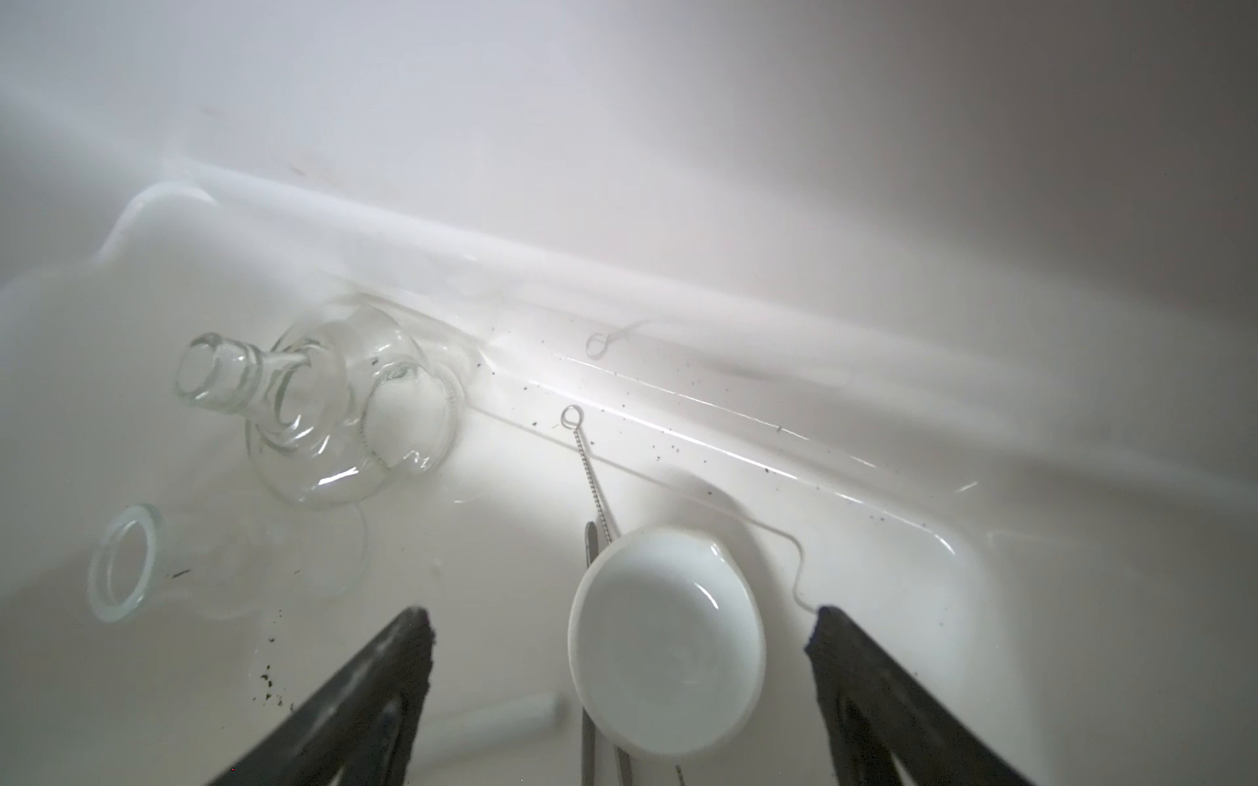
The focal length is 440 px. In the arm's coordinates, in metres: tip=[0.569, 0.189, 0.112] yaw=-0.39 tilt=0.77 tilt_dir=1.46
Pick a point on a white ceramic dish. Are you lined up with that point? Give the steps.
White ceramic dish: pixel (667, 639)
Going straight down, the gripper lands at: (672, 585)
Offset right in the picture: about -0.004 m
Offset up in the picture: about -0.018 m
Picture right, in the arm's axes = (cos(yaw), sin(yaw)) = (cos(-0.39), sin(-0.39)) = (0.925, -0.380)
Picture up, in the arm's axes = (-sin(yaw), cos(yaw)) = (0.380, 0.925)
Move = offset right * picture right + offset up * picture up = -0.004 * (0.925, -0.380) + (-0.018) * (0.380, 0.925) = (-0.011, -0.015) m
New position = tip + move = (0.569, 0.189) + (-0.011, -0.015) = (0.558, 0.174) m
Length of the move = sqrt((-0.011)^2 + (-0.015)^2) = 0.019 m
Lined up (within 0.02 m)? 0.019 < 0.02, so yes
